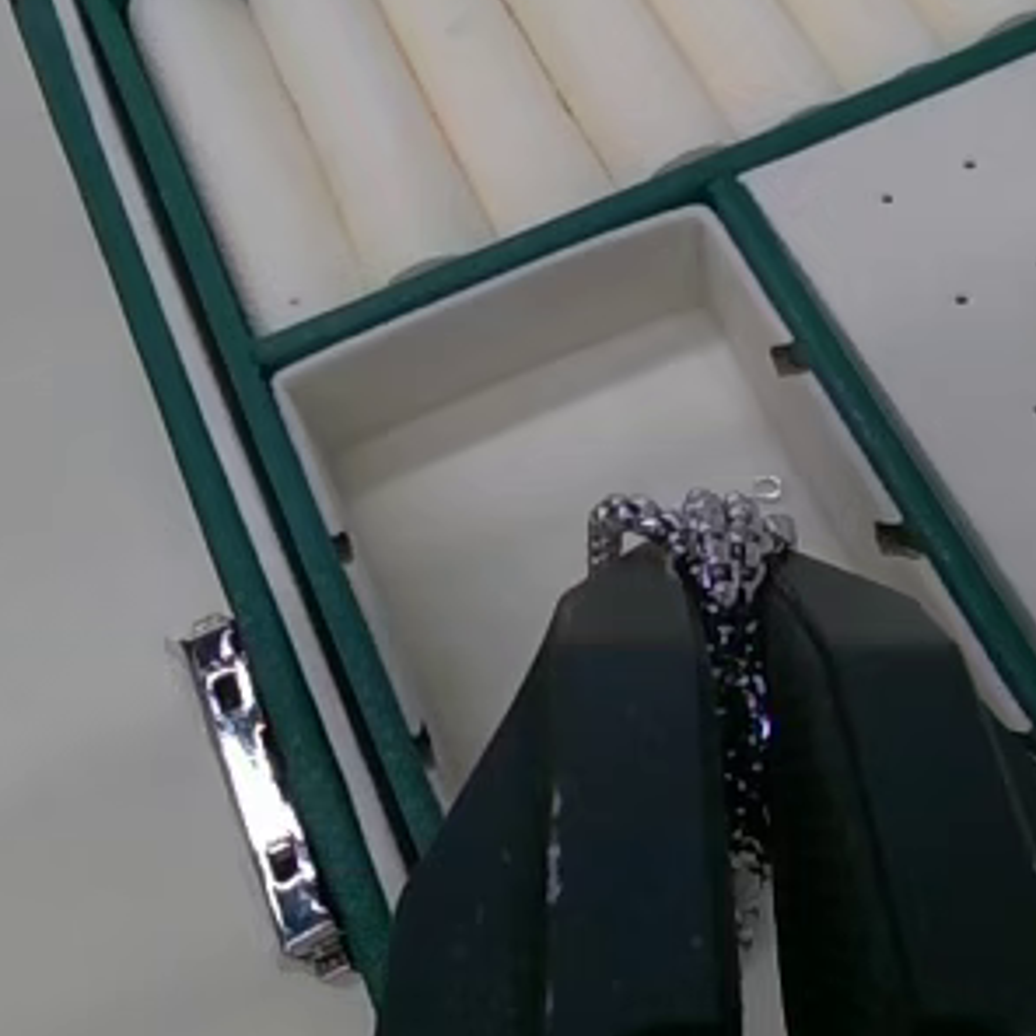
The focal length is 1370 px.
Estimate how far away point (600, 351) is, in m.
0.152
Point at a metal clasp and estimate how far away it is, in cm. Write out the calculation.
Position in the image: (306, 929)
Opposite edges: (201, 624), (323, 978)
Size in the image = sqrt((323 - 201)^2 + (978 - 624)^2) = 374 px
True size ≈ 3.4 cm
Distance from the camera = focal length * true size / size in the image = 1370 * 3.4 / 374 = 12.5 cm
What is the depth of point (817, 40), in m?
0.159
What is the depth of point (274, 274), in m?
0.147
